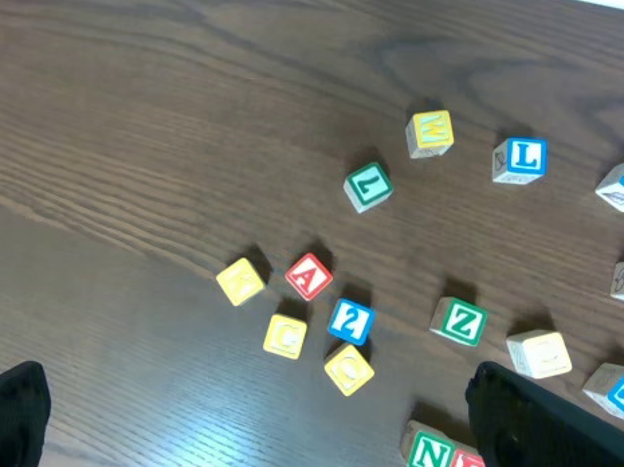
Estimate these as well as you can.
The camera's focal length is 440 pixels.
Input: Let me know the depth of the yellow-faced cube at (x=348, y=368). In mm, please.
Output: 347 millimetres
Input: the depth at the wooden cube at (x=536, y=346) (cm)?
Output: 33.4 centimetres
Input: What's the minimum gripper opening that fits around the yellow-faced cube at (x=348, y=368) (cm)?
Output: 3.1 centimetres
